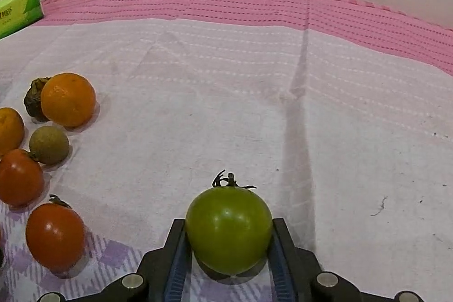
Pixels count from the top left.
**Question:** When handing tools across in bottom-to-top image order, which of the green tomato-like fruit at <227, 219> or the green tissue pack at <7, 15> passes over first?
**Answer:** the green tomato-like fruit

**Question:** The orange at <68, 95> would fall on which page of a book spread, right or left, if the image is printed mirrored?
**Answer:** right

**Question:** If the photo is trimmed a little at a time from the bottom, which of the orange at <68, 95> or the green tomato-like fruit at <227, 219> gets cut off first?
**Answer:** the green tomato-like fruit

**Question:** In the picture, if the green tissue pack at <7, 15> slid a little to the left, would the sideways gap between the green tissue pack at <7, 15> and the green tomato-like fruit at <227, 219> widen?
**Answer:** yes

**Question:** Suppose the image is rotated so its right edge becomes the top edge. Would the green tomato-like fruit at <227, 219> be below or above the green tissue pack at <7, 15>?
**Answer:** above

**Question:** If a ripple spread out evenly in all directions from the camera, which object would it pass first, the orange at <68, 95> or the green tomato-like fruit at <227, 219>?
**Answer:** the green tomato-like fruit

